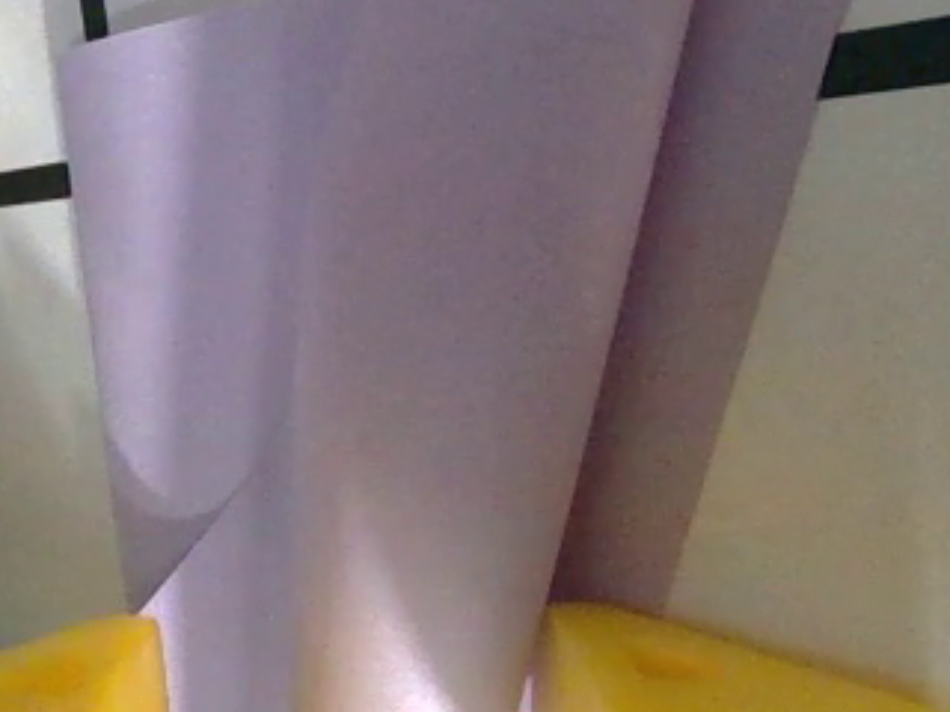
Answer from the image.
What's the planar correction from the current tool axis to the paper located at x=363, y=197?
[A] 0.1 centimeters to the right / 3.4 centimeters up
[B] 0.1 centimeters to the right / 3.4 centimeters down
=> [A]
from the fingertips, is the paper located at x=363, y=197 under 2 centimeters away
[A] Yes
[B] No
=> [B]
